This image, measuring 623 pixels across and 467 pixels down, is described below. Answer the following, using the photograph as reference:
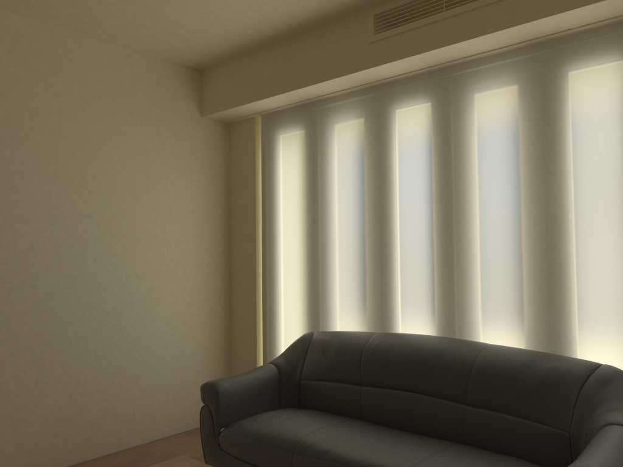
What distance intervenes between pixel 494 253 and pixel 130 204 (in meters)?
2.63

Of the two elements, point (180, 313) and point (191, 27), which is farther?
point (180, 313)

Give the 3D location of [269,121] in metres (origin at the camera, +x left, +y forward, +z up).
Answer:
(0.34, 4.45, 0.92)

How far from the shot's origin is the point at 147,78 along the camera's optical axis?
4224 mm

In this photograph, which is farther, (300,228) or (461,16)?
(300,228)

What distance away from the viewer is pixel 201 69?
4.57 meters

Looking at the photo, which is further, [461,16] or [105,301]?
[105,301]

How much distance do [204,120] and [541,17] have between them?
281 centimetres

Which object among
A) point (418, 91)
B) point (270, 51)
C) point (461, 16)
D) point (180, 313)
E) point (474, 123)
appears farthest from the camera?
point (180, 313)

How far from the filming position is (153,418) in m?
4.16

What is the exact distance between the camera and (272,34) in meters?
3.88

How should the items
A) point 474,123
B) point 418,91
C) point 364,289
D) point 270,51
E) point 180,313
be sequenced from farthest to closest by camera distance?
point 180,313 > point 270,51 > point 364,289 > point 418,91 > point 474,123

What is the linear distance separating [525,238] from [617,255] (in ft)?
1.53

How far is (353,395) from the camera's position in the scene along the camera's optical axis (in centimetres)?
327

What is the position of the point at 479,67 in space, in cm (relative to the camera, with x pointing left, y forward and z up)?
(-102, 326, 100)

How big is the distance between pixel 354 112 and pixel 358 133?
6.4 inches

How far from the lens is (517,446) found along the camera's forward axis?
103 inches

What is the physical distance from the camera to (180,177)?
4.43m

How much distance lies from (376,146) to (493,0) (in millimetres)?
1180

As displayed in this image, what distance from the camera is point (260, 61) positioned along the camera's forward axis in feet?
13.6

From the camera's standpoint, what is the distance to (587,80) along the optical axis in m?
2.86

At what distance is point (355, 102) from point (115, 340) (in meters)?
2.46

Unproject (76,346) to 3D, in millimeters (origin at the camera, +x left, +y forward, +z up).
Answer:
(1625, 3728, -780)
